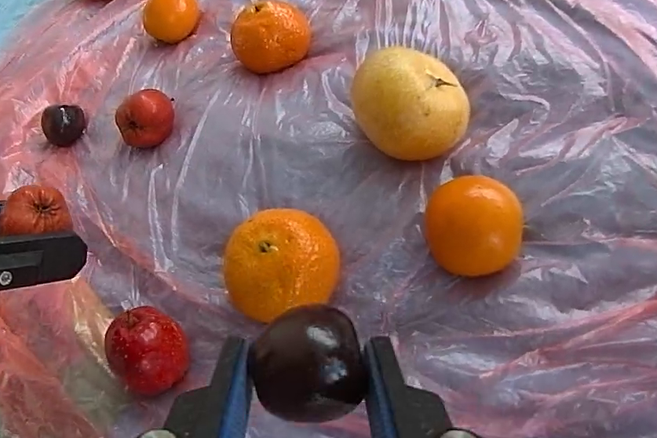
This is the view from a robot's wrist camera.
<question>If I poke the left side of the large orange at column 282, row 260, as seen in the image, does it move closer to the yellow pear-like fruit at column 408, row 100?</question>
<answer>yes</answer>
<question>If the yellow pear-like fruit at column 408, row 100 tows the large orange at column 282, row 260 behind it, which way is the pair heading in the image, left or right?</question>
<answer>right</answer>
